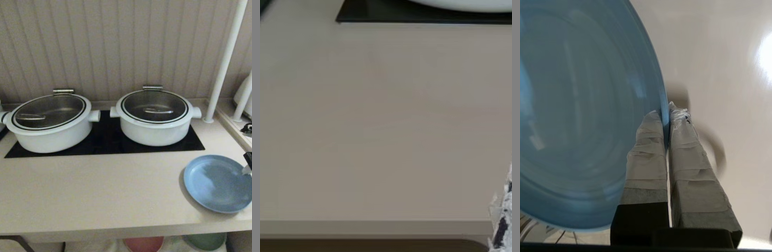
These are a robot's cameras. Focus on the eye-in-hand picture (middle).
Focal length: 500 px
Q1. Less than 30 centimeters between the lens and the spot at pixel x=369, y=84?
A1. no

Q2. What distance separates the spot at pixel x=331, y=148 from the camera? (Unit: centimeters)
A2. Maybe 40.4 centimeters.

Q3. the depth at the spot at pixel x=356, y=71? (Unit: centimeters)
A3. Estimated at 48.7 centimeters.

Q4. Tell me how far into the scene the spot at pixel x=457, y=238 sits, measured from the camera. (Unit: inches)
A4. I'd say 13.3 inches.

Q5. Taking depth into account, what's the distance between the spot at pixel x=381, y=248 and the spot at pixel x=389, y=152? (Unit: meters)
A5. Straight line: 0.076 meters.

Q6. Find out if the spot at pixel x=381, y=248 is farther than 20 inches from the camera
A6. no

